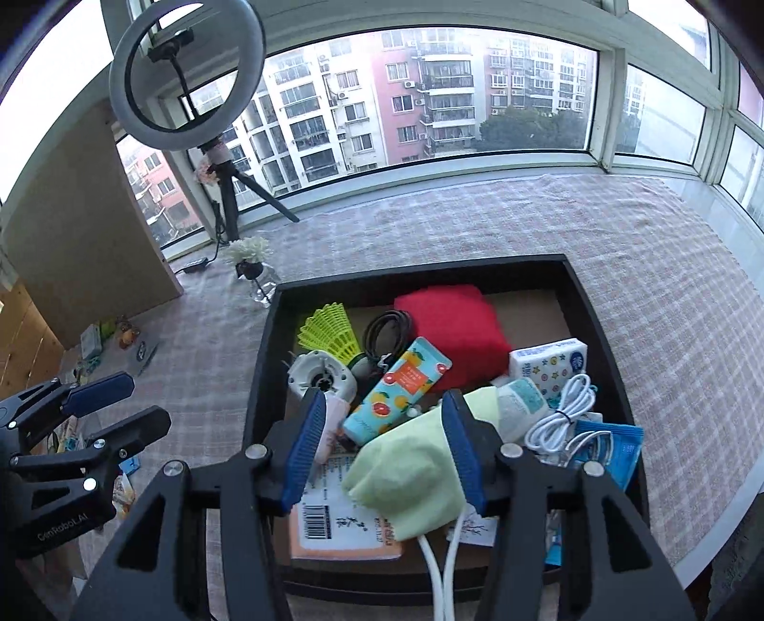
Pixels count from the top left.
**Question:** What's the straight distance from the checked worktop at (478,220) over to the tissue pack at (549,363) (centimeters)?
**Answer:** 27.8 centimeters

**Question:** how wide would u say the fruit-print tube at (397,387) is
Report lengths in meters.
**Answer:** 0.032 meters

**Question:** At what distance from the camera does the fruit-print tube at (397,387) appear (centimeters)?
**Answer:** 22.6 centimeters

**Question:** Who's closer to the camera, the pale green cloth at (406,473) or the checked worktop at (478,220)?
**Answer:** the pale green cloth

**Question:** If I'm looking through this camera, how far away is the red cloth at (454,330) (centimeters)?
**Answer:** 26.0 centimeters

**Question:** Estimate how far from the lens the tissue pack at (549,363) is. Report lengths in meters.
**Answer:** 0.220 meters

